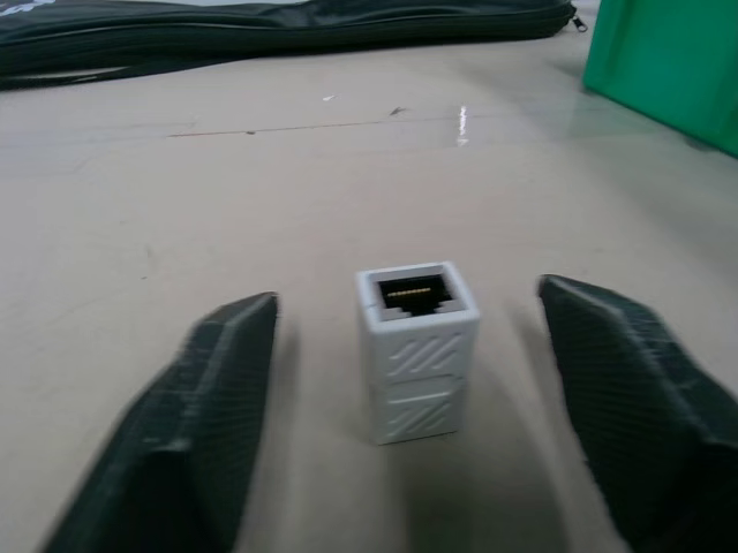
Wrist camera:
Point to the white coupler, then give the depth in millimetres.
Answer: (418,350), 81 millimeters
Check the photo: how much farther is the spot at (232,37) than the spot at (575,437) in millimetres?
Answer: about 237 millimeters
